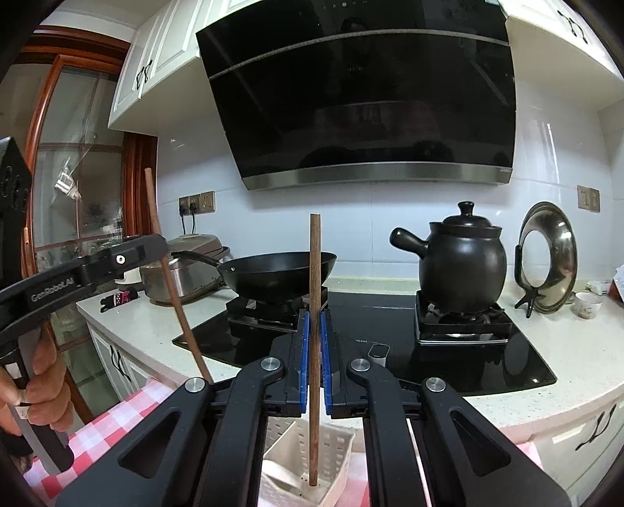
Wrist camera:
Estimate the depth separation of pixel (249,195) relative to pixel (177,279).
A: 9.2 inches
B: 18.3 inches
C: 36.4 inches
A: 9.2 inches
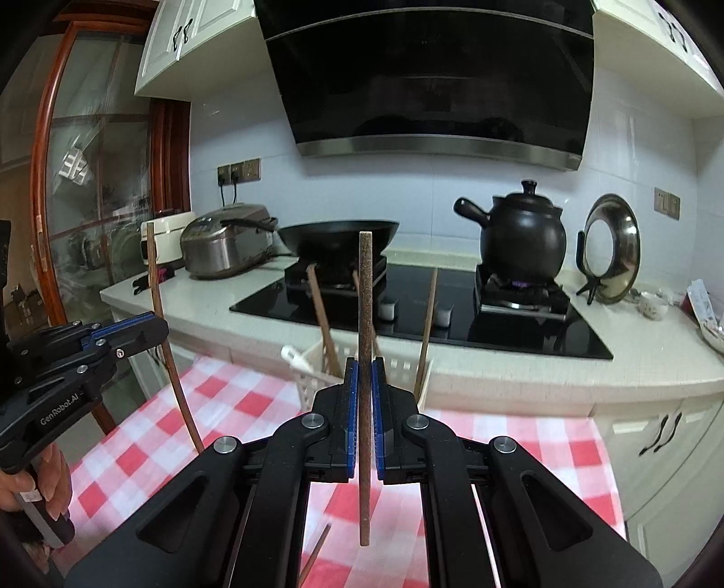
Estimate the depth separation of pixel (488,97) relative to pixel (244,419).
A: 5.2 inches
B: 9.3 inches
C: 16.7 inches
A: 5.2 inches
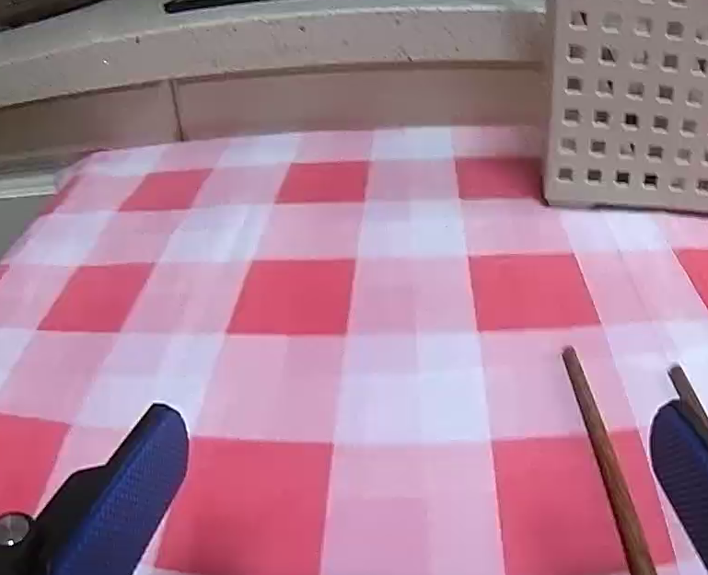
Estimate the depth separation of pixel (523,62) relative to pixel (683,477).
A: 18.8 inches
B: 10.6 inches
B: 10.6 inches
